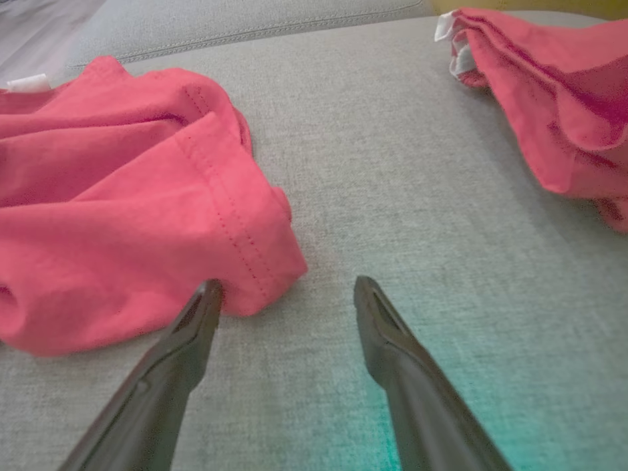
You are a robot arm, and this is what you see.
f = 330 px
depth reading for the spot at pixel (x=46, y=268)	3.8 in
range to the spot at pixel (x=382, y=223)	5.2 in
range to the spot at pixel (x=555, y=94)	4.9 in
